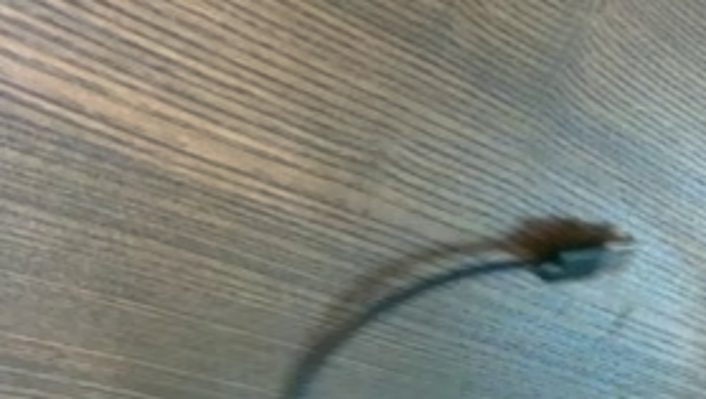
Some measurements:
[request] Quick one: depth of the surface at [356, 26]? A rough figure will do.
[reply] 0.20 m
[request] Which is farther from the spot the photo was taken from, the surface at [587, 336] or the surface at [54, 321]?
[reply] The surface at [587, 336]
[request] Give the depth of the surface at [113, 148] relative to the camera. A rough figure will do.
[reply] 0.19 m
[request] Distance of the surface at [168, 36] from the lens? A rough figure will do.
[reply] 0.19 m
